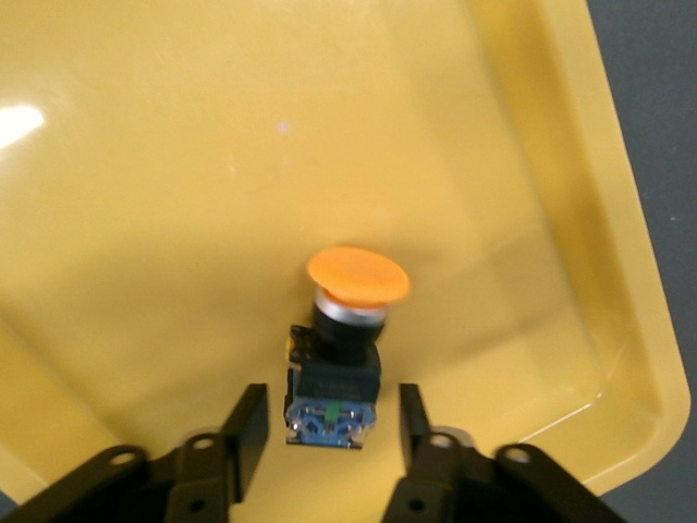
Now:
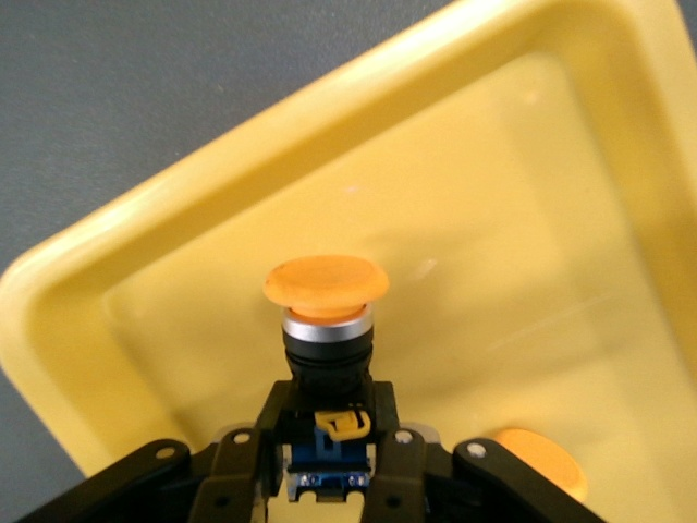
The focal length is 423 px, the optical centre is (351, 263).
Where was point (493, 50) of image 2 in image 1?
out of view
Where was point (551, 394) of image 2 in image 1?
[392, 212]
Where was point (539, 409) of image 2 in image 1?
[380, 229]
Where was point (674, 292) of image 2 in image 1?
[516, 83]
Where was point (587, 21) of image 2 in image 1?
out of view
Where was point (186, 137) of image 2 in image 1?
out of view
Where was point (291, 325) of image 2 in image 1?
moved
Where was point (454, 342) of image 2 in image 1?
[275, 146]
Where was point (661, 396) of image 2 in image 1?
[508, 212]
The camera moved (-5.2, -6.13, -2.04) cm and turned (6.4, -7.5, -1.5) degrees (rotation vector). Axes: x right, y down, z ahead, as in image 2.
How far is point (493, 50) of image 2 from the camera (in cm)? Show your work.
In image 1: out of view, so can't triangulate
Depth ≈ 14.6 cm
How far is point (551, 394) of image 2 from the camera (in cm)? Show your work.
In image 1: (392, 212)
Lens distortion: small
Corrected for the turn = (392, 212) rotated by (-6.4, 7.5, 1.5) degrees = (449, 261)
Disparity in y = 261 - 394 = -133 px
Pixels from centre = 261 - 263 = -2 px
Depth = (focal length × move down - pixels from centre × move ahead) / disparity = (423 × (-6.13) - (-2) × (-2.04)) / (-133) = (-2592.99 - 4.08) / (-133) = -2597.07 / (-133) = 19.5 cm
